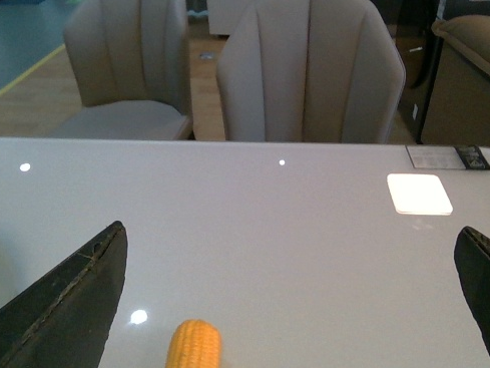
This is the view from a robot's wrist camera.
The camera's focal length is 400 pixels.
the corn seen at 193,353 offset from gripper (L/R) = Left by 0.07 meters
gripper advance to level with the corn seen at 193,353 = 0.15 meters
